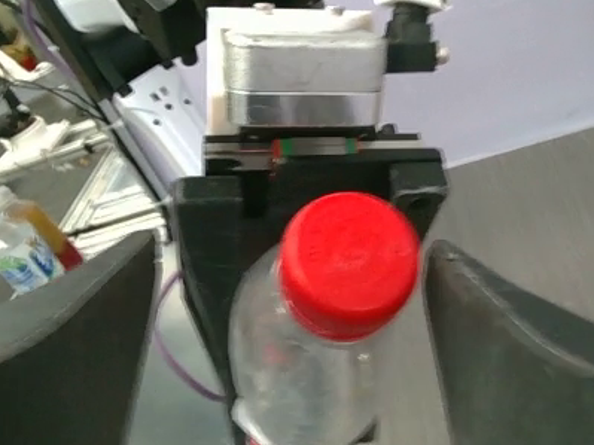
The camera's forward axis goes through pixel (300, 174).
Can you work out the 3D position of the bottle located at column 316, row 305 relative to the camera? Please use x right, y down, z forward and give the numbers in cm.
(0.3, 2.8, 12.4)

